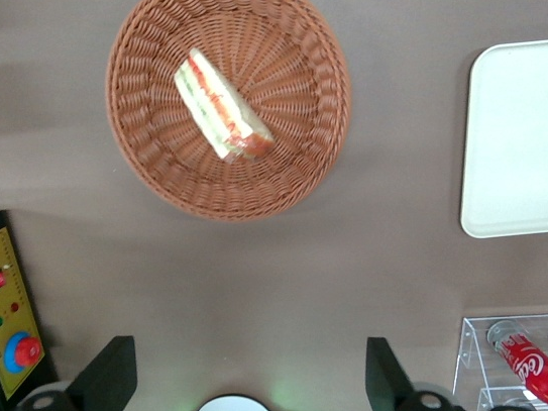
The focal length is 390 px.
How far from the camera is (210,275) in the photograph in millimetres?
610

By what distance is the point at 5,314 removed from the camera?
557mm

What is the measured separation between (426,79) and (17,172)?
0.575 metres

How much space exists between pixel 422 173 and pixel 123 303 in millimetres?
502

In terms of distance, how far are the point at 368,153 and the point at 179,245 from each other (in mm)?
310

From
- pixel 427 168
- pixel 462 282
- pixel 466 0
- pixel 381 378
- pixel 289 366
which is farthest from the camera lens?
pixel 289 366

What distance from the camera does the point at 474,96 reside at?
51.1 cm

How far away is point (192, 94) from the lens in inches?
17.99

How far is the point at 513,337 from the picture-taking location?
0.601 m

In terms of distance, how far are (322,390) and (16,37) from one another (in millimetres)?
699

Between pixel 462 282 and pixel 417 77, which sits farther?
pixel 462 282

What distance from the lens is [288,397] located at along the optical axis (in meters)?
0.688

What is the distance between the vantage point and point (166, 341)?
25.69 inches

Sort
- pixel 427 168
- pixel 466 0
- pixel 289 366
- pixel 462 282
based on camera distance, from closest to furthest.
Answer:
pixel 466 0 < pixel 427 168 < pixel 462 282 < pixel 289 366

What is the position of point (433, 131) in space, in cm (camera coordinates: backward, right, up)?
(-53.1, 21.8, 10.0)

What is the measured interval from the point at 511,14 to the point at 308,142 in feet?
0.966

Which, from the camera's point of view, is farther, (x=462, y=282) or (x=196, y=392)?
(x=196, y=392)

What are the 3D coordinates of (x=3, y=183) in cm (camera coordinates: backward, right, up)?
(-56.6, -38.6, 3.1)

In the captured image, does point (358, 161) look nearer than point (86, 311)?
Yes

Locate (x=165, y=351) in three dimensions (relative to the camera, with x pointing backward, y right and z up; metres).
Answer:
(-0.660, -0.185, -0.249)

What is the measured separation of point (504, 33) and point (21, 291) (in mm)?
764

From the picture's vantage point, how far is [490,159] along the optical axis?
0.539 metres

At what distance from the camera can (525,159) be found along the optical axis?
53.8 cm
